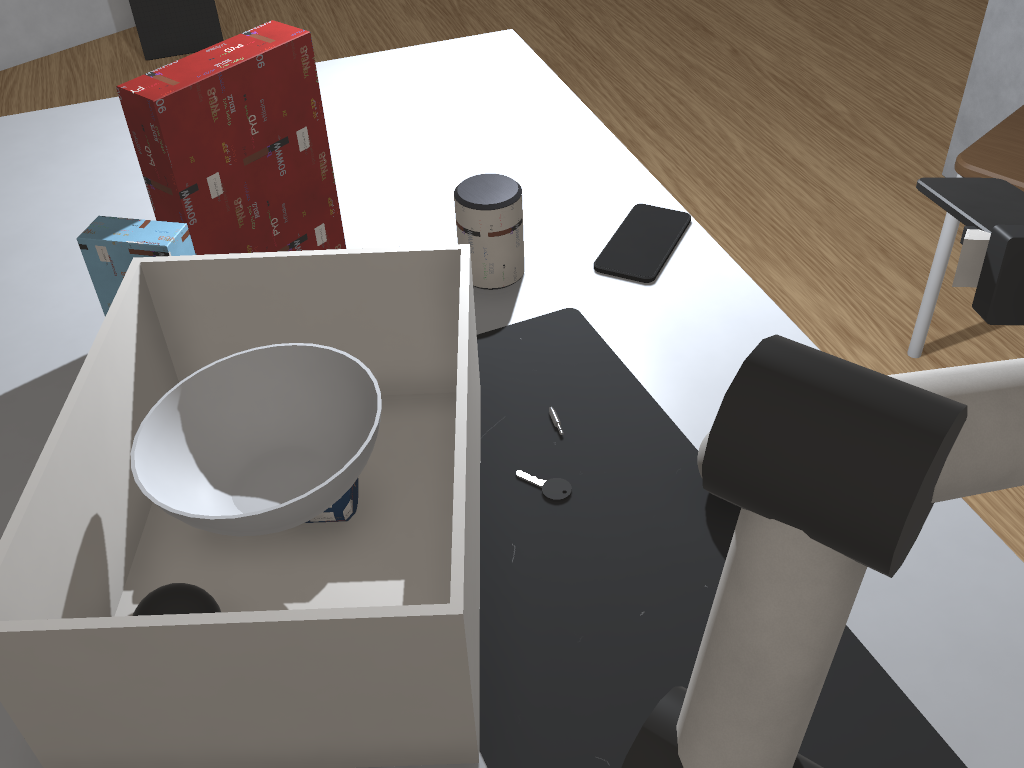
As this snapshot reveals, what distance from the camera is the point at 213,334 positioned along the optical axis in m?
0.952

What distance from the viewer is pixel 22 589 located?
2.185ft

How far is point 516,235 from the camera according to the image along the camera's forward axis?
1109mm

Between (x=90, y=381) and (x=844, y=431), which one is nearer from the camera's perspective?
(x=844, y=431)

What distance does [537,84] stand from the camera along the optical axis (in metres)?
1.548

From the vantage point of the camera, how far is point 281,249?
3.623 ft

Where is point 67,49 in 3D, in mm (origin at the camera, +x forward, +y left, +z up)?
(3628, 1587, 1194)

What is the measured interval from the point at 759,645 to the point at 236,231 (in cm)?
77.3

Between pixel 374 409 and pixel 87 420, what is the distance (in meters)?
0.217

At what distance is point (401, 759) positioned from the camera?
70.4 centimetres

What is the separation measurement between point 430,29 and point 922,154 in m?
1.771

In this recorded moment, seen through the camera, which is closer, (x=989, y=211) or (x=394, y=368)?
(x=989, y=211)

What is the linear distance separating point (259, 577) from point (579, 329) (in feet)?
1.410

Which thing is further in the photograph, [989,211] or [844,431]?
[989,211]

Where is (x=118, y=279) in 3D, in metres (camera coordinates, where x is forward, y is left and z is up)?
(0.950, 0.368, 0.098)

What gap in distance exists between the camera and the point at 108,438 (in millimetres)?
815

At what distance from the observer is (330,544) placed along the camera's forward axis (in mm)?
862
